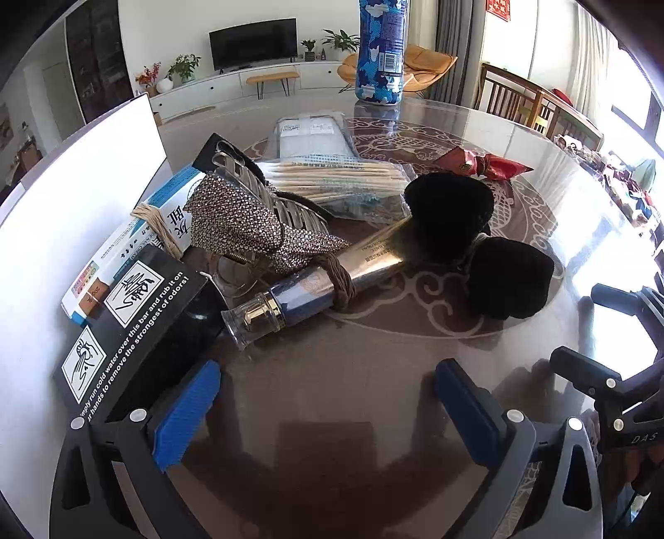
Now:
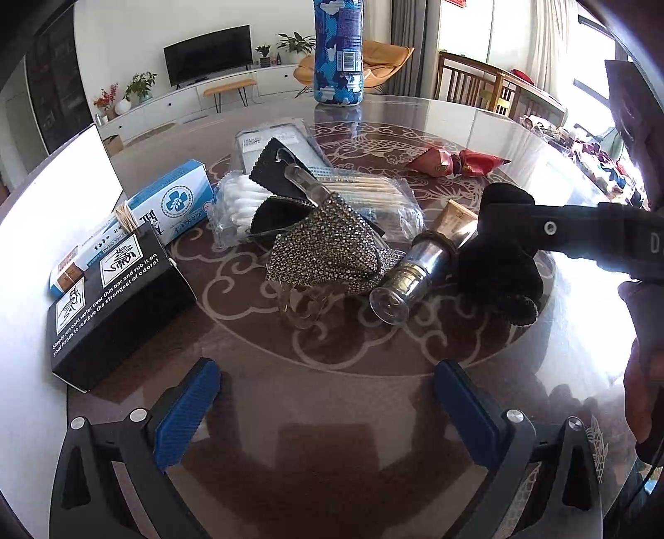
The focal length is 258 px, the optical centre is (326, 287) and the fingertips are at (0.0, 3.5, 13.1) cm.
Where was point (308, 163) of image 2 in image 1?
[339, 151]
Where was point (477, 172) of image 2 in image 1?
[499, 176]
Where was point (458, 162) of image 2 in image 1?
[482, 164]
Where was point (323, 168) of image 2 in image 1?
[350, 157]
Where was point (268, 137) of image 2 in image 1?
[307, 126]
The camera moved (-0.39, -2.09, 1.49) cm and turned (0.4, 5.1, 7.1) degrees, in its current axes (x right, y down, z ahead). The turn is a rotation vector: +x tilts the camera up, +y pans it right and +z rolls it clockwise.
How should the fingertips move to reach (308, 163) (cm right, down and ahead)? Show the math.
Same point in image 1: (339, 151)
Lens distortion: too large to triangulate
Depth by eye ≈ 20.9 cm
Right of the camera ≈ -1.5 cm
Down from the camera ≈ -11.0 cm
Offset = (right, down, depth) − fingertips = (-1.5, -11.0, 20.9) − (0.0, 3.5, 13.1) = (-1.5, -14.5, 7.8) cm
Is that point where the fingertips would close? no
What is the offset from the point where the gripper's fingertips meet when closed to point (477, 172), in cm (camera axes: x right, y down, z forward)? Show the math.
Same point in image 1: (499, 176)
Lens distortion: too large to triangulate
Depth by eye ≈ 21.1 cm
Right of the camera ≈ 15.4 cm
Down from the camera ≈ -11.8 cm
Offset = (right, down, depth) − fingertips = (15.4, -11.8, 21.1) − (0.0, 3.5, 13.1) = (15.4, -15.3, 8.0) cm
Is that point where the fingertips would close? no
